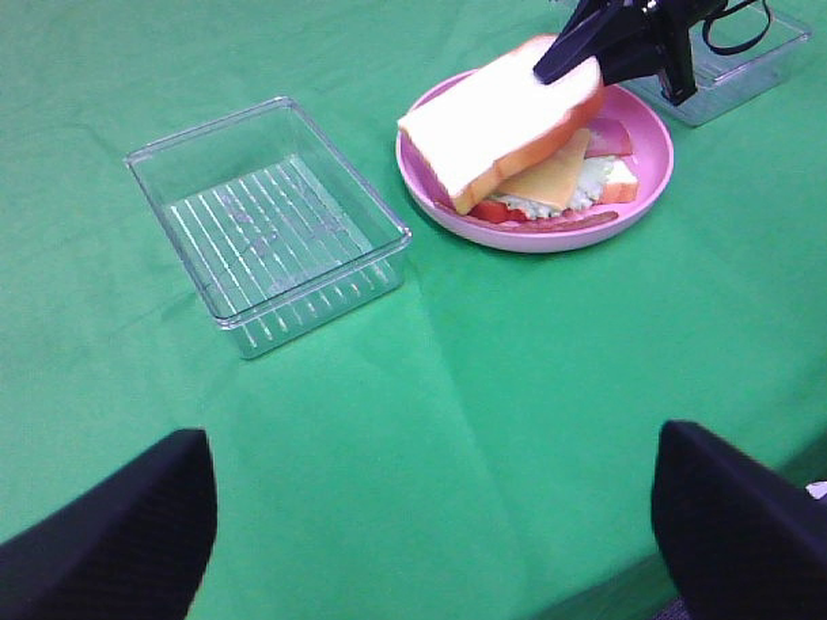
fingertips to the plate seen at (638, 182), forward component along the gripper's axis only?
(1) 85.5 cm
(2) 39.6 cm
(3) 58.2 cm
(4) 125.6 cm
(2) 39.6 cm
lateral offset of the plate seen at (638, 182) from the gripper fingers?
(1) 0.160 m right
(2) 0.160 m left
(1) 0.160 m right
